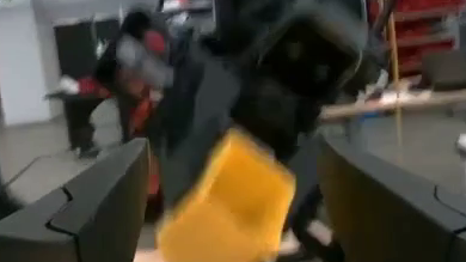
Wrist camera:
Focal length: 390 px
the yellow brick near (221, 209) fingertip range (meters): 0.02
